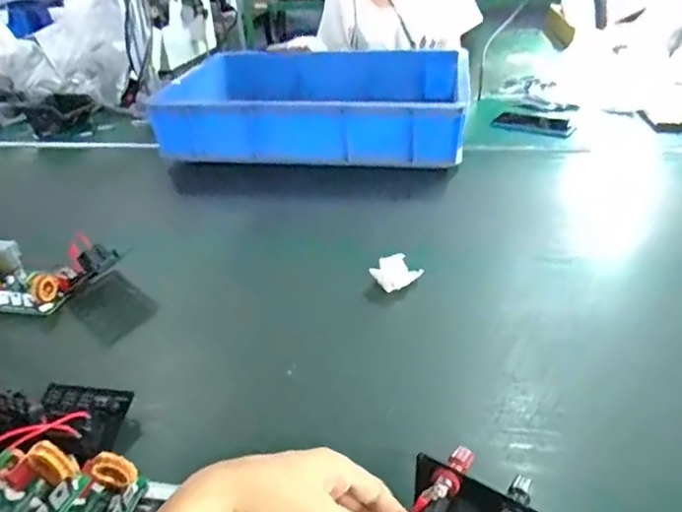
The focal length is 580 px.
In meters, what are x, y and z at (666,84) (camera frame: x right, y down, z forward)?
(0.733, -0.387, 1.306)

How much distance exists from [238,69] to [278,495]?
121.4 centimetres

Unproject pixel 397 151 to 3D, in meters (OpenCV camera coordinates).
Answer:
(0.100, -0.185, 1.021)

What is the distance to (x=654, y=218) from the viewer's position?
166.3cm

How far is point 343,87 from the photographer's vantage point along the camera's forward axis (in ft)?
4.677

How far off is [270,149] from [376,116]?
0.219 meters

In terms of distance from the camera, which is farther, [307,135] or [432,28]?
[432,28]

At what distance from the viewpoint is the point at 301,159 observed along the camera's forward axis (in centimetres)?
109.3

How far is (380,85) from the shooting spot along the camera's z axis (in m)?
1.416

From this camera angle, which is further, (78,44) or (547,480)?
(547,480)

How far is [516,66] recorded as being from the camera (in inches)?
61.12

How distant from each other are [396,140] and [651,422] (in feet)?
4.218

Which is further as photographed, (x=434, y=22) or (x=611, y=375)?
(x=611, y=375)

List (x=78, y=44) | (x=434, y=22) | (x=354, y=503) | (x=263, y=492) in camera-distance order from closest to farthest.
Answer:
(x=263, y=492) < (x=354, y=503) < (x=78, y=44) < (x=434, y=22)

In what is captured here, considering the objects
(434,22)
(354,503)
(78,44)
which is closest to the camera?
(354,503)

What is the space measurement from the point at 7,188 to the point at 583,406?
67.01 inches

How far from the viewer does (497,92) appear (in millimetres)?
1442

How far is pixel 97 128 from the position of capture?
54.59 inches

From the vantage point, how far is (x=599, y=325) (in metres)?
1.766

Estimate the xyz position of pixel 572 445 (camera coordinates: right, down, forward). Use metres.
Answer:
(0.713, 0.585, 1.788)

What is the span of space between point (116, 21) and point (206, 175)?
54.1 cm

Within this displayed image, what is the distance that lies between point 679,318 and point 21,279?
5.645 ft

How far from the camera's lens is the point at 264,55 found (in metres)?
1.402
